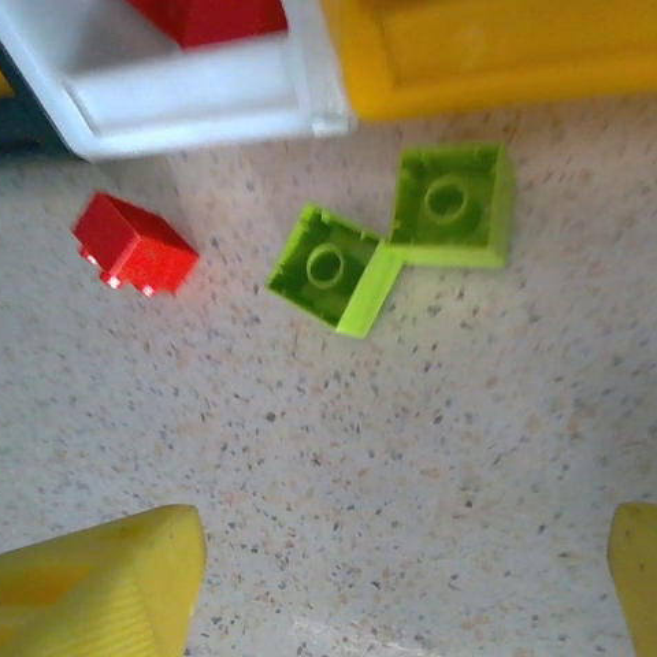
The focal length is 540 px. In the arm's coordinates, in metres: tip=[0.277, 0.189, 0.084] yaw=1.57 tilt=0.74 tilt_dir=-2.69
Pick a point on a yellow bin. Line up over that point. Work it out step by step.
Yellow bin: pixel (415, 55)
Going straight down, the gripper lands at: (496, 492)
Error right in the image ~ -0.007 m
Error up in the image ~ 0.117 m
Image right, in the arm's axes = (cos(yaw), sin(yaw)) = (cos(1.57), sin(1.57)) = (0.001, 1.000)
Image up, in the arm's axes = (-sin(yaw), cos(yaw)) = (-1.000, 0.001)
Move = error right * image right + error up * image up = -0.007 * (0.001, 1.000) + 0.117 * (-1.000, 0.001) = (-0.117, -0.007) m
New position = tip + move = (0.277, 0.189) + (-0.117, -0.007) = (0.160, 0.182) m
Distance to move = sqrt((-0.117)**2 + (-0.007)**2) = 0.117 m
Lined up before the move (within 0.02 m)? 0.117 >= 0.02, so no
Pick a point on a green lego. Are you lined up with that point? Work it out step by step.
Green lego: pixel (336, 270)
Going straight down, the gripper lands at: (496, 492)
Error right in the image ~ -0.042 m
Error up in the image ~ 0.068 m
Image right, in the arm's axes = (cos(yaw), sin(yaw)) = (cos(1.57), sin(1.57)) = (0.001, 1.000)
Image up, in the arm's axes = (-sin(yaw), cos(yaw)) = (-1.000, 0.001)
Move = error right * image right + error up * image up = -0.042 * (0.001, 1.000) + 0.068 * (-1.000, 0.001) = (-0.068, -0.042) m
New position = tip + move = (0.277, 0.189) + (-0.068, -0.042) = (0.209, 0.147) m
Distance to move = sqrt((-0.068)**2 + (-0.042)**2) = 0.080 m
Lined up (within 0.02 m)? 0.080 >= 0.02, so no
